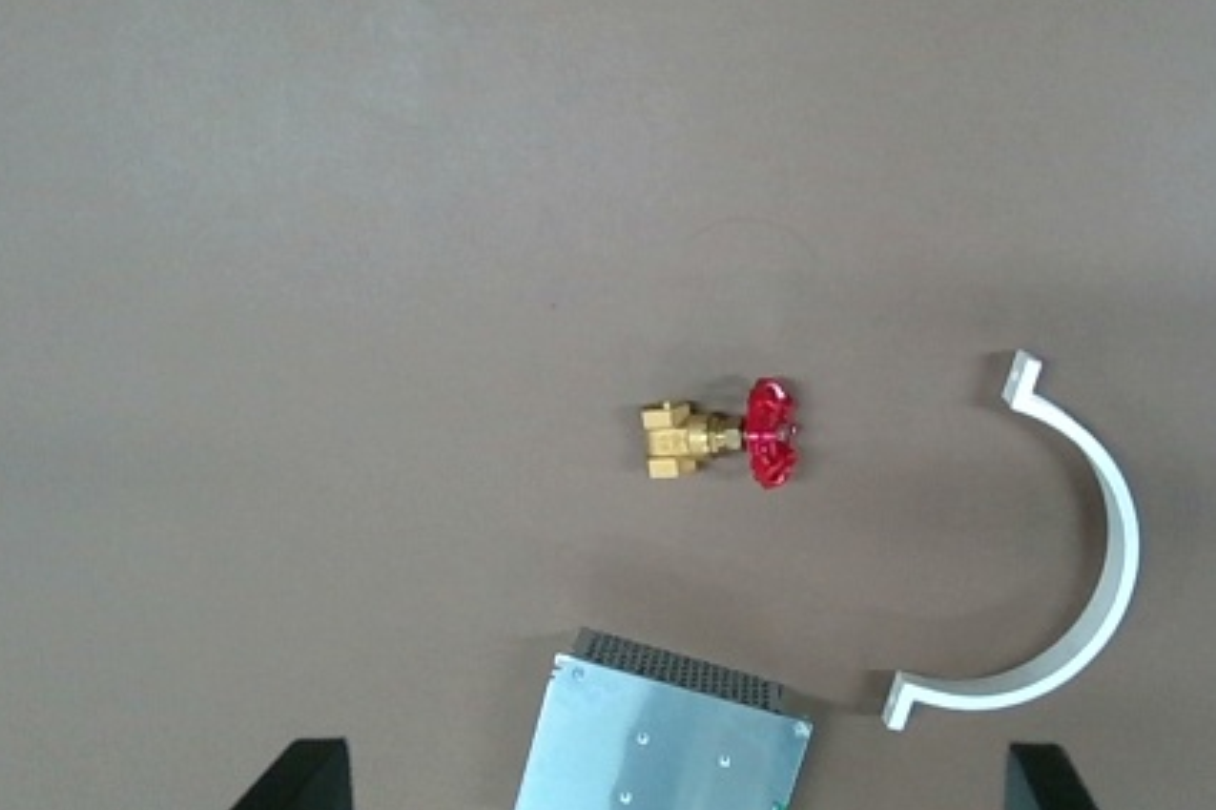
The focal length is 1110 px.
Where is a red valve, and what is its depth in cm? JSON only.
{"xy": [773, 427], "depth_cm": 51.6}
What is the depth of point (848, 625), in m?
0.572
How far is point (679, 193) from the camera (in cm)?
53.8
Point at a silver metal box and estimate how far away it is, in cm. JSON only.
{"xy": [665, 759], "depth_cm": 54.4}
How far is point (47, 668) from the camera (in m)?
0.582
